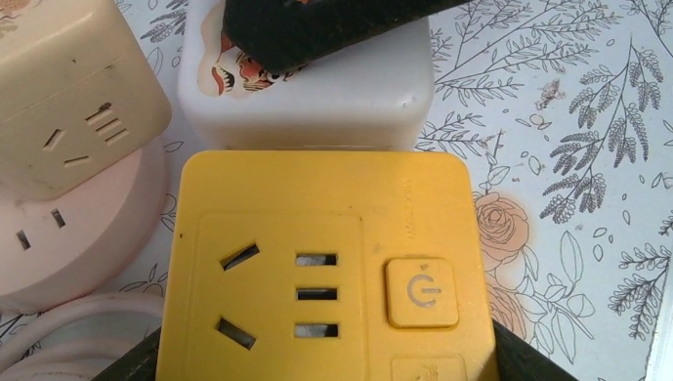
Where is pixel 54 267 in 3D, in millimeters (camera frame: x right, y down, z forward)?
(-93, 25, 134)

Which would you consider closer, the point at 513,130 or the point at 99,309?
the point at 99,309

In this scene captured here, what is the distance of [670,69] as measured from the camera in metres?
0.21

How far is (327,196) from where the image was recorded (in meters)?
0.08

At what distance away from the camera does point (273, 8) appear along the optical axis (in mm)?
82

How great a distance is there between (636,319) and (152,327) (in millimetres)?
180

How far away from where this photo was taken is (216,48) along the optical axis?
0.09 meters

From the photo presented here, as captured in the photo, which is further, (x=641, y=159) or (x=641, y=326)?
(x=641, y=159)

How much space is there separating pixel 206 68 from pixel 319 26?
0.088ft

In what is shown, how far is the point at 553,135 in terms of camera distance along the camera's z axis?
191 millimetres

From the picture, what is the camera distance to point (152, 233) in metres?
0.17

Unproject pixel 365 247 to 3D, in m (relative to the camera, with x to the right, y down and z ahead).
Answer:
(0.005, 0.011, 0.080)

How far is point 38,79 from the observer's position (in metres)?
0.10

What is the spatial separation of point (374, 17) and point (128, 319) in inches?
5.47

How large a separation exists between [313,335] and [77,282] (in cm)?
11.3

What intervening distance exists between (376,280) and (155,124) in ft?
0.34

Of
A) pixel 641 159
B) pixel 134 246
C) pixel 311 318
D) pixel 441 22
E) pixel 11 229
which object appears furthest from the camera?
pixel 441 22

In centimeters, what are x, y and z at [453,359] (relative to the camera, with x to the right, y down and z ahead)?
(2.0, 3.0, 7.5)

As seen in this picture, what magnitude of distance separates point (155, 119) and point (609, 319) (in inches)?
7.08

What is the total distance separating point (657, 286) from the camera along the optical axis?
166mm

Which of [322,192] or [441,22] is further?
[441,22]

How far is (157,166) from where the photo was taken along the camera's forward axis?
0.530 ft

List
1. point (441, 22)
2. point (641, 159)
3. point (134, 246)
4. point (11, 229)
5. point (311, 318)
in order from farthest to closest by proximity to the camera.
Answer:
point (441, 22) > point (641, 159) > point (134, 246) > point (11, 229) > point (311, 318)
